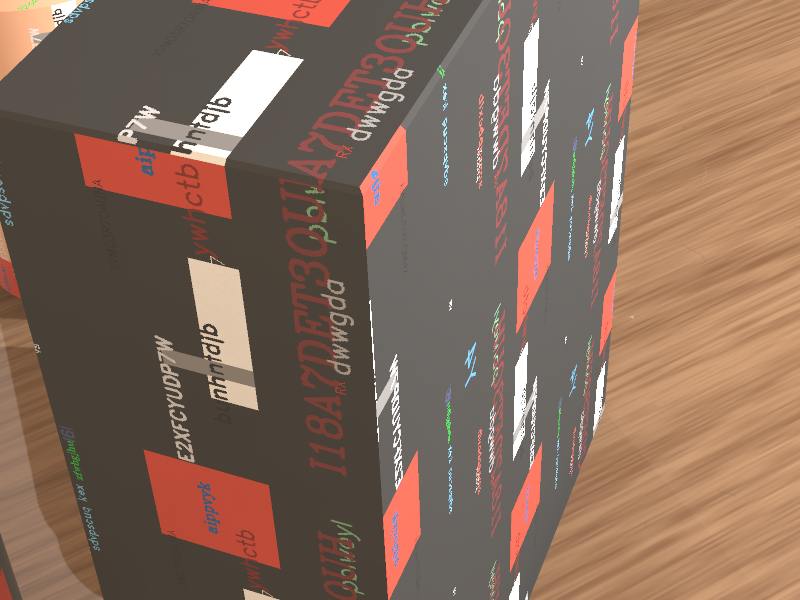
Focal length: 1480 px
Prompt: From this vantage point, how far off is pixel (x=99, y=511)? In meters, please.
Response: 0.278 m

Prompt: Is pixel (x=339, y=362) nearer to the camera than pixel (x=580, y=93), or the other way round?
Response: Pixel (x=339, y=362)

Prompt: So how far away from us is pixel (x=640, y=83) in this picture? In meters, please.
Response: 0.583 m

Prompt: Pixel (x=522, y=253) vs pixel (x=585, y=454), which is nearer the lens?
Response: Pixel (x=522, y=253)

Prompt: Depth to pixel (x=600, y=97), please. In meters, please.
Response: 0.339 m

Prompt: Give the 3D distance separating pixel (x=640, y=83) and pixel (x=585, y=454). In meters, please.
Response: 0.200 m

